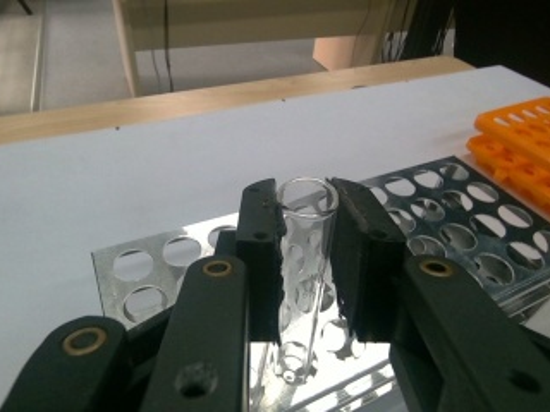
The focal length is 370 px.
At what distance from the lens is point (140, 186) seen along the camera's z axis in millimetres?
321

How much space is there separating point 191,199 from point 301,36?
4.806 feet

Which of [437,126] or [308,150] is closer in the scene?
[308,150]

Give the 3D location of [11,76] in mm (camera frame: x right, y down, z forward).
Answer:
(-1373, -676, 1875)

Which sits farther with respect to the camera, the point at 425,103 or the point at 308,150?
the point at 425,103

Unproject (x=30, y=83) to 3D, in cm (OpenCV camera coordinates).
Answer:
(-123.9, -62.2, 182.7)

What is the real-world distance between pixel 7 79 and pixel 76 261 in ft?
6.94

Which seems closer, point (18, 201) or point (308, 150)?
point (18, 201)

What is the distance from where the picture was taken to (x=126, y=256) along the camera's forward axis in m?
0.18

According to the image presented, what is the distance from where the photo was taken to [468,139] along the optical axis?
42.4 cm

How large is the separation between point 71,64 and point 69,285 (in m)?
2.24

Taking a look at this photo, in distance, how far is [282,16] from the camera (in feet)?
4.88

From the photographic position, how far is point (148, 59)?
58.67 inches

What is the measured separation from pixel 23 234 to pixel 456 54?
5.192 feet

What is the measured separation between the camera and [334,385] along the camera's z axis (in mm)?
133

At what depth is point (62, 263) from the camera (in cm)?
25.3

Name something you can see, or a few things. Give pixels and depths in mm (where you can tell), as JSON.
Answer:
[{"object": "silver metal tube rack", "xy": [451, 213], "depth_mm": 216}, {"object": "clear glass test tube", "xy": [301, 258]}]

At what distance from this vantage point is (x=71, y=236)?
10.71 inches
